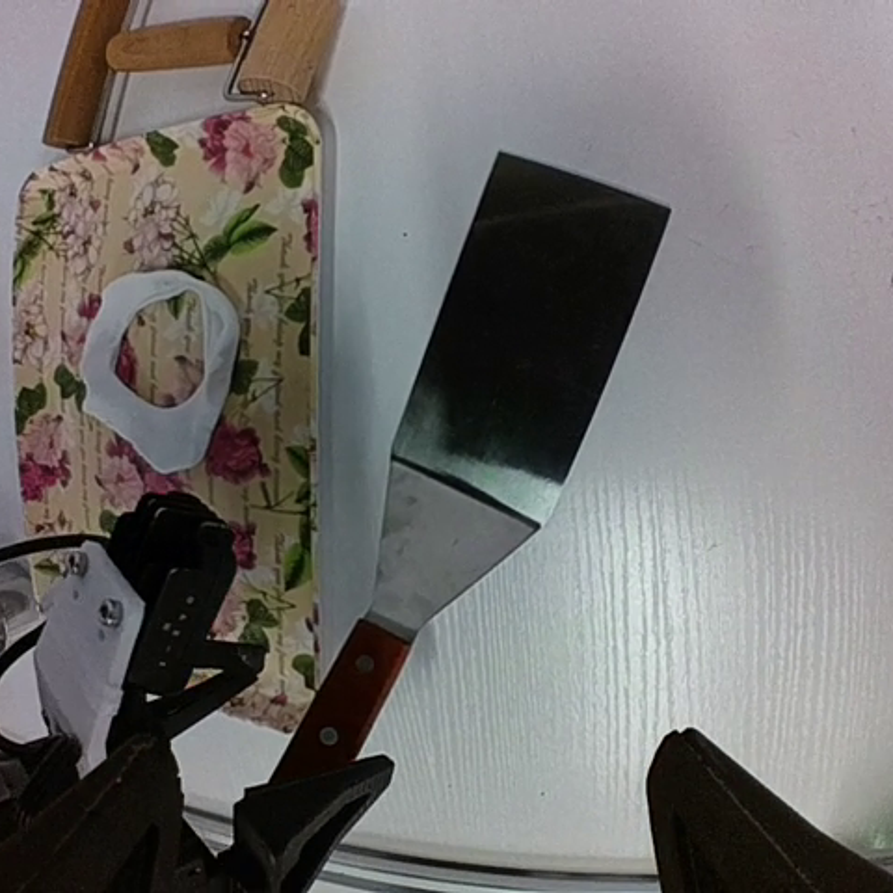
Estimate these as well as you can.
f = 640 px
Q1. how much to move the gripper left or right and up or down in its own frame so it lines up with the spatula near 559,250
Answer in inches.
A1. In the tool frame, pointing the fingers straight at the spatula near 559,250 calls for a shift of 2.0 in to the right and 2.0 in up.

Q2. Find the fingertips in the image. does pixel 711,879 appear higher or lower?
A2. In the image, pixel 711,879 appears lower than the fingertips.

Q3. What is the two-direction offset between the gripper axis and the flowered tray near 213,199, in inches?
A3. It's 3.9 in to the left and 2.7 in up.

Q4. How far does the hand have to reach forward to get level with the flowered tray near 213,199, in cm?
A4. About 23.9 cm along the axis.

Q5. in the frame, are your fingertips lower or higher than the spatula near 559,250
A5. The fingertips are lower in the frame.

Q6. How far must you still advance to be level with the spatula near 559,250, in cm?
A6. Approximately 17.7 cm.

